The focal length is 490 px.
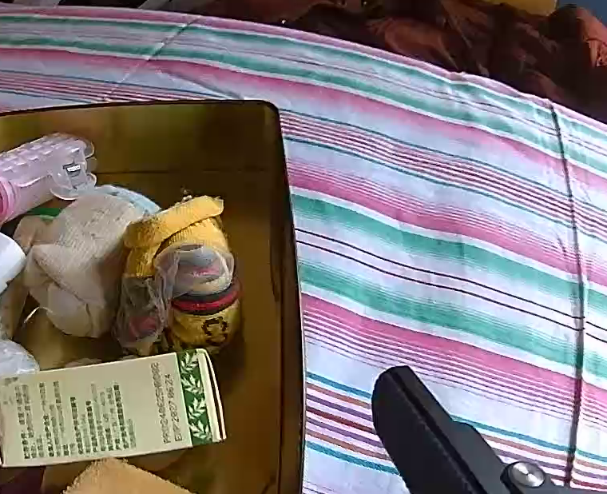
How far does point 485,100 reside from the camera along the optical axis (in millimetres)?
376

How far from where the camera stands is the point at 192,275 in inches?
7.12

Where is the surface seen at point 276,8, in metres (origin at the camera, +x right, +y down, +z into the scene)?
(-0.021, -0.308, 0.588)

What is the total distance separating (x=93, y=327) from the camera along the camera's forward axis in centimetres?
19.9

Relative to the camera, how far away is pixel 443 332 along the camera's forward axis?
240mm

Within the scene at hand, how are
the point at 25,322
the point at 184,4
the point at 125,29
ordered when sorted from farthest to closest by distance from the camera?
1. the point at 184,4
2. the point at 125,29
3. the point at 25,322

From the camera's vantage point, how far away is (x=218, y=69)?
0.370 meters

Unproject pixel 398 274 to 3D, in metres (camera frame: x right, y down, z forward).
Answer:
(0.052, 0.015, 0.261)

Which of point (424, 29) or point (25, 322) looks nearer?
point (25, 322)

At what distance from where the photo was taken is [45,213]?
24.0cm

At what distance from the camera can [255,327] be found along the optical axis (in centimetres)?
23.3

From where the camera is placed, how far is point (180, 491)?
0.419 feet

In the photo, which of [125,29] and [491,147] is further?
[125,29]

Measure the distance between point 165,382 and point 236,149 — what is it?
0.547ft

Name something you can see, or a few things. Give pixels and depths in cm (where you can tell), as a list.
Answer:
- green-printed box (105, 408): 13.5 cm
- gold tin tray (281, 272)
- dark red blanket (501, 41): 66.3 cm
- pink roller (25, 177): 21.8 cm
- striped bedspread (541, 264): 27.5 cm

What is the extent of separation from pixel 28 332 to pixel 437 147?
282 millimetres

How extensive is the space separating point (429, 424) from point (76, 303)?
159 mm

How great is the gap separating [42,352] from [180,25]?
337mm
